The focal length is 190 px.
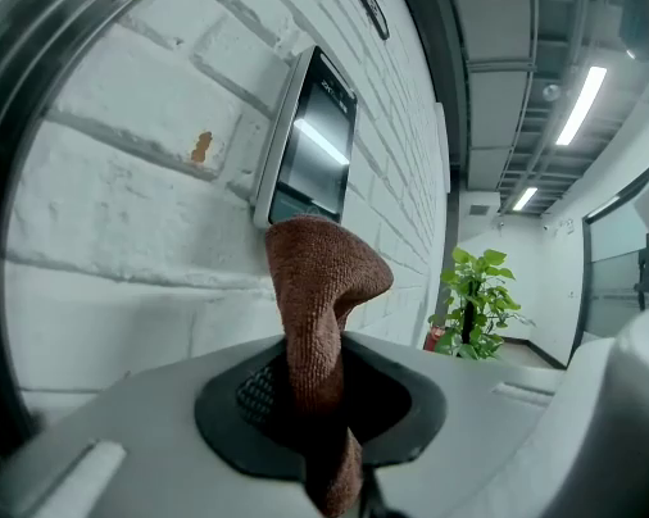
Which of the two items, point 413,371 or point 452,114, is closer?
point 413,371

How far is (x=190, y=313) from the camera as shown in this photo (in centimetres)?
9.3

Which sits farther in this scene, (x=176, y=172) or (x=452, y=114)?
(x=452, y=114)

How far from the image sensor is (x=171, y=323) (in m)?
0.085

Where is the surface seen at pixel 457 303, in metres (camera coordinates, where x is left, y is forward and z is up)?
(-0.988, 1.292, -0.345)

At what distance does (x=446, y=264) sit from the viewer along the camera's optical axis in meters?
2.974

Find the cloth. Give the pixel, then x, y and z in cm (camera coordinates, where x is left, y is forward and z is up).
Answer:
(317, 300), at (0.3, 8.4, -1.8)

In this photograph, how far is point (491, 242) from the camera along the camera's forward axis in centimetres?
368.2

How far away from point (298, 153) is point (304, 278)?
3.04 inches

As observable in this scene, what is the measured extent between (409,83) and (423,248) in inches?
26.15

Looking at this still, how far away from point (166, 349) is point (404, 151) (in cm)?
53.3

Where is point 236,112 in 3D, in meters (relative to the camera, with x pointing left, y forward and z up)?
(0.054, 0.092, 0.089)

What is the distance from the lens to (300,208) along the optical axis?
0.116 m

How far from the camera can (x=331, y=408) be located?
0.074 m

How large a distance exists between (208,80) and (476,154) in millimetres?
3241

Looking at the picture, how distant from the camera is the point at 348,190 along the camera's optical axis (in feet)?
0.703

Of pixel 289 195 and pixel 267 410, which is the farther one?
pixel 289 195

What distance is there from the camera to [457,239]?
293.2 centimetres
